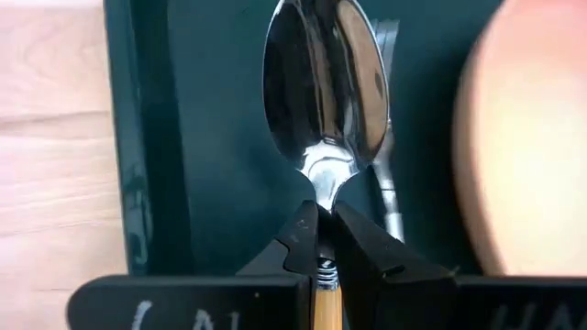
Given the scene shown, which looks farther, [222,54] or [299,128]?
[222,54]

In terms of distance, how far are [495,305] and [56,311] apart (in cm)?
14.6

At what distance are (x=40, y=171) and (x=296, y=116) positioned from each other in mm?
107

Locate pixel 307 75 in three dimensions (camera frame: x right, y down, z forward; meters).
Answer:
(0.004, -0.032, 0.102)

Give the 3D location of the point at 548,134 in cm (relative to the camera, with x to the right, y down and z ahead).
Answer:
(15.8, -2.1, 18.4)

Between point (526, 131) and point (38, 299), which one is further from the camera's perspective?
point (526, 131)

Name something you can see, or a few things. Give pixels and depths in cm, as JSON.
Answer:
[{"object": "spoon", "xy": [326, 87], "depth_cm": 10.3}, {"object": "fork", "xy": [390, 187], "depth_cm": 16.0}]

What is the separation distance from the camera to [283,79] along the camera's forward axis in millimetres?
104

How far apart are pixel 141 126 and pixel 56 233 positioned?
0.054 metres

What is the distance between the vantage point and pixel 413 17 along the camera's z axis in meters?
0.184

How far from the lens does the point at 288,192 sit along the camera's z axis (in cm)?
14.6

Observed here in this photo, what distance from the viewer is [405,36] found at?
0.180m

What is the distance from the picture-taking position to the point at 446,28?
0.622 ft

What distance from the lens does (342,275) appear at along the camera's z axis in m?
0.088

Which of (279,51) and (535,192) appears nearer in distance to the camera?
(279,51)

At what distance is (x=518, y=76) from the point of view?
0.596 ft

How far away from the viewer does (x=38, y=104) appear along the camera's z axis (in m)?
0.123

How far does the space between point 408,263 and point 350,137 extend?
0.054 meters
